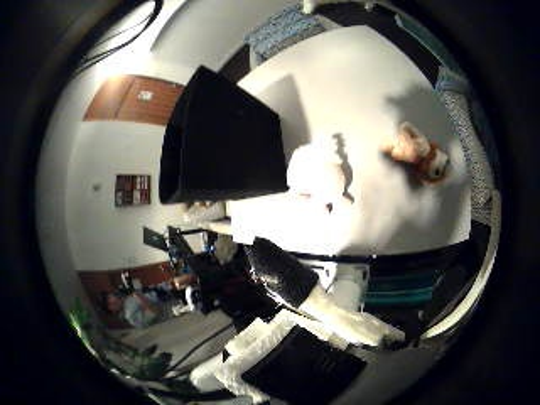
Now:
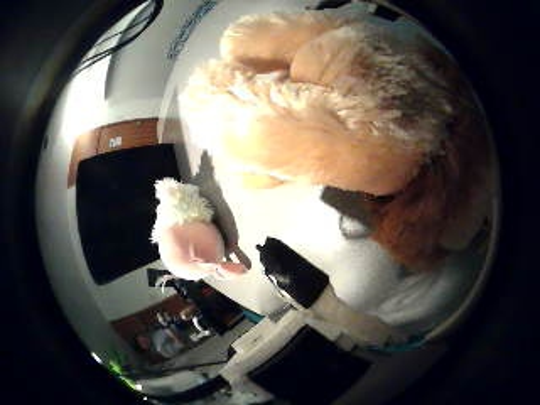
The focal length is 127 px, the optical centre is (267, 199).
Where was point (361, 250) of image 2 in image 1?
[407, 189]
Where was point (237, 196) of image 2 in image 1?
[360, 162]
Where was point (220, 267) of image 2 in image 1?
[341, 196]
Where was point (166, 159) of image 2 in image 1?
[276, 122]
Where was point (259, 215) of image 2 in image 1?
[371, 172]
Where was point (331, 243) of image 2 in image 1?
[399, 186]
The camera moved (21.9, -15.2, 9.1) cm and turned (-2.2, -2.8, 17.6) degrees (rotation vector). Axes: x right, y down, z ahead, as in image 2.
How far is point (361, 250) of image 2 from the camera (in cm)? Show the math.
Same point in image 1: (407, 189)
Lens distortion: too large to triangulate
Depth by eye ≈ 7.0 cm
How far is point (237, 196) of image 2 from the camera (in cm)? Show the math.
Same point in image 1: (360, 162)
Lens distortion: too large to triangulate
Depth by eye ≈ 13.9 cm
